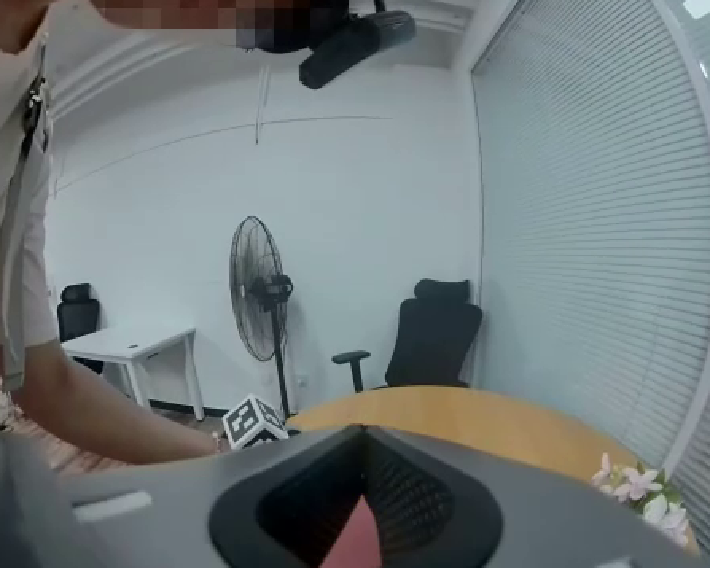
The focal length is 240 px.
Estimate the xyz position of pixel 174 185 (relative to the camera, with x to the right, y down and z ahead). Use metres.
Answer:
(-1.349, -0.764, 1.529)

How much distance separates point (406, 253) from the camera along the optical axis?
1.51 metres

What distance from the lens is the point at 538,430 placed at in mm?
482

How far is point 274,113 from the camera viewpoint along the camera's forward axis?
1.47 metres

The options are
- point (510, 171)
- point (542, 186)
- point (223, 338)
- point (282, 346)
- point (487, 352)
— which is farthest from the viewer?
point (223, 338)

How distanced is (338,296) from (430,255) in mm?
655

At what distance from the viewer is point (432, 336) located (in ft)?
4.25

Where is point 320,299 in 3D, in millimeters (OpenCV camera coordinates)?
(-225, 103, 1562)

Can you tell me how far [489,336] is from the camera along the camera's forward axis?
3.731 ft

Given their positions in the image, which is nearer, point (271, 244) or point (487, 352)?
point (271, 244)

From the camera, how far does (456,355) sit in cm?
115.9

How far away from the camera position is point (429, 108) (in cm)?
142.1

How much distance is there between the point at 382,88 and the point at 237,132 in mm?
1039

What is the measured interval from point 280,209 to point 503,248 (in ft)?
4.33

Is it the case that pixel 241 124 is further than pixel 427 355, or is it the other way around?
pixel 241 124

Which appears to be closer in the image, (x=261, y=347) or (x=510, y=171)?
(x=510, y=171)

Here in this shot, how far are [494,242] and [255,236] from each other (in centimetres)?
136.7

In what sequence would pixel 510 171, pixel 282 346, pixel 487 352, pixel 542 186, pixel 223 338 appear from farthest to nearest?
pixel 223 338
pixel 282 346
pixel 487 352
pixel 510 171
pixel 542 186

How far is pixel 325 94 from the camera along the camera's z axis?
1.45 metres

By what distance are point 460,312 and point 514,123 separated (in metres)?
0.98

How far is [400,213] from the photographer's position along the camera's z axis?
149.2 centimetres

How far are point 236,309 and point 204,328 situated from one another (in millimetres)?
394

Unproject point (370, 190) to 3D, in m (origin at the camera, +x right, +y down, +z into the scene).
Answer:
(0.093, -0.598, 1.488)
